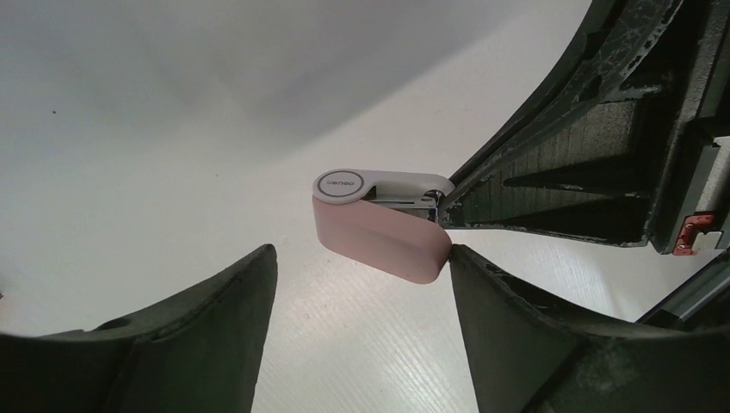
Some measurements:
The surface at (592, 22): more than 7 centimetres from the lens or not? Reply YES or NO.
YES

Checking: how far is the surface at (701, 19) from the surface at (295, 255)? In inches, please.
~8.3 inches

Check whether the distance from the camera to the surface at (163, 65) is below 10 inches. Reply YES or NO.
YES

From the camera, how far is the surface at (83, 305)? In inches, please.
That's 8.1 inches.

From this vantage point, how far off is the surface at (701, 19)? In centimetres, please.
Close to 9.7 centimetres.

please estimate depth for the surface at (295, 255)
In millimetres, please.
Looks like 239 millimetres.

